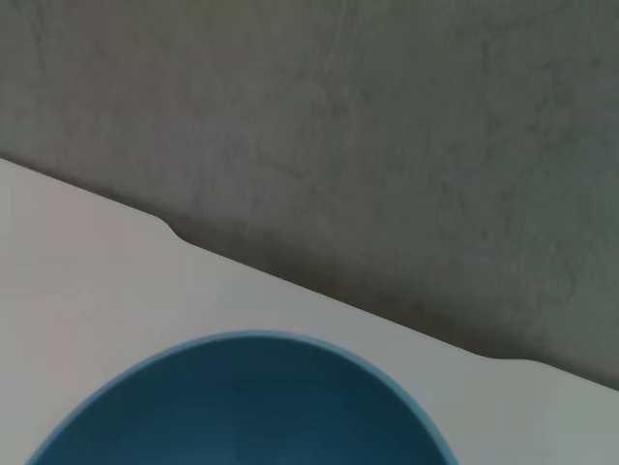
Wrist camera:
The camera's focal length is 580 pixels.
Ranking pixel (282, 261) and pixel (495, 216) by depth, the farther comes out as pixel (282, 261).
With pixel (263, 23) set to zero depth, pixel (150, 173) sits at 4.8 inches.
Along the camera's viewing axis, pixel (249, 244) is 24.2 inches out.
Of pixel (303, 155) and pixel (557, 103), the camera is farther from pixel (303, 155).
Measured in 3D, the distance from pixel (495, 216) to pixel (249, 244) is 9.9 inches.
